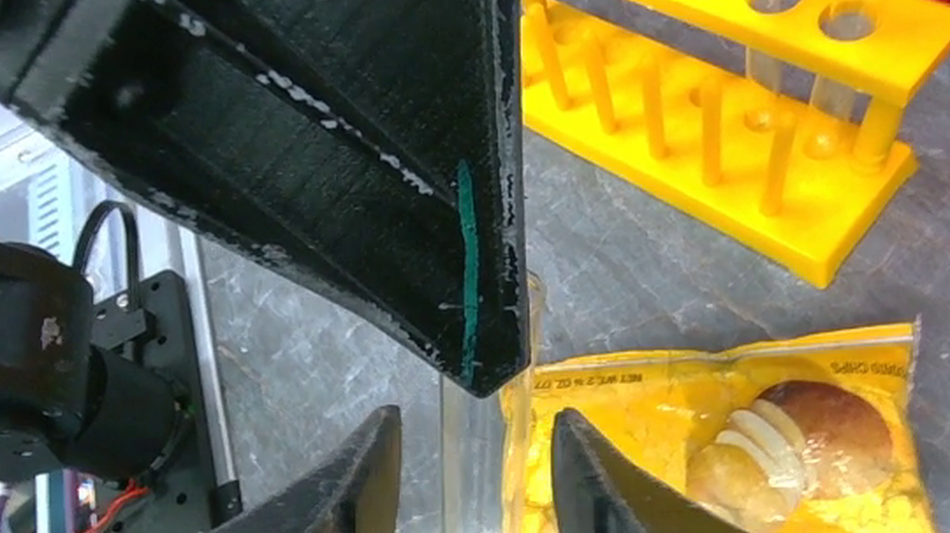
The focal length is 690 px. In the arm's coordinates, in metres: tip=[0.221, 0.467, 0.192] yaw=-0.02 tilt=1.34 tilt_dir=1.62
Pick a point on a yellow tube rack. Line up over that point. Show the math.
Yellow tube rack: pixel (794, 182)
Spot straight below the gripper: (474, 423)
Error right in the image ≈ 0.112 m
Error up in the image ≈ 0.157 m
Image right, in the arm's axes = (cos(yaw), sin(yaw)) = (cos(-0.02), sin(-0.02)) = (1.000, -0.020)
Image up, in the arm's axes = (-sin(yaw), cos(yaw)) = (0.020, 1.000)
Move = error right × image right + error up × image up = 0.112 × (1.000, -0.020) + 0.157 × (0.020, 1.000) = (0.115, 0.155) m
Target = tip + move = (0.221, 0.467) + (0.115, 0.155) = (0.336, 0.622) m
Distance to move = √(0.115² + 0.155²) = 0.193 m
Lined up to begin with (within 0.02 m)? 0.193 ≥ 0.02, so no
